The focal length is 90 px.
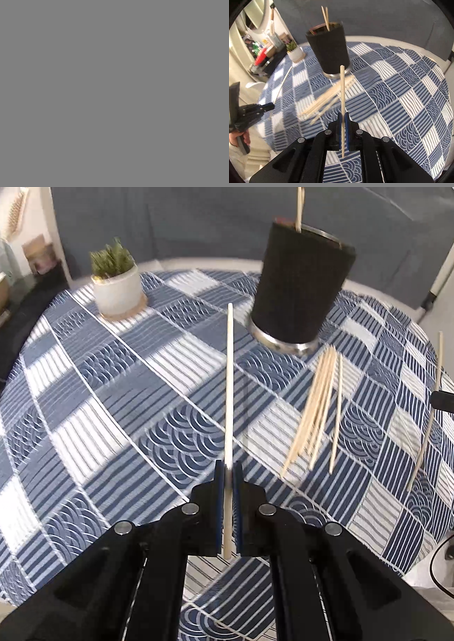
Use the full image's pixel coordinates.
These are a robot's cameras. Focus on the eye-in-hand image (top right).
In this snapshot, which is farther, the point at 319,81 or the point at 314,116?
the point at 319,81

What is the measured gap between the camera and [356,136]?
7.8cm

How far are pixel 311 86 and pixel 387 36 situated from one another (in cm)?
46.8

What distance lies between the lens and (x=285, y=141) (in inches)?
8.46

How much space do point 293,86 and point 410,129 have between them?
44.2cm

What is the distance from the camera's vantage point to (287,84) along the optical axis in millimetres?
341

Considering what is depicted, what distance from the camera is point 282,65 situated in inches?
18.03

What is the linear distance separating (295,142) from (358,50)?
1.290 feet

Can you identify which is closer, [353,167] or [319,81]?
[353,167]

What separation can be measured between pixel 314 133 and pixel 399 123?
0.23 meters

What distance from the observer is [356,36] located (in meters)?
0.42

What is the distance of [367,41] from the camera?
378mm

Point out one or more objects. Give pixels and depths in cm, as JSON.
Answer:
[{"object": "cup", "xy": [329, 49], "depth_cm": 20.1}]

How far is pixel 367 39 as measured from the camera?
39.1cm

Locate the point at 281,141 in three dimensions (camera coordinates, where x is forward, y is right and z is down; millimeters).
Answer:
(215, -208, 168)

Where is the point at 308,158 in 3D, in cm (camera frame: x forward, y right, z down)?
(4.6, -2.4, 4.6)

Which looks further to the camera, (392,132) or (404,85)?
(404,85)
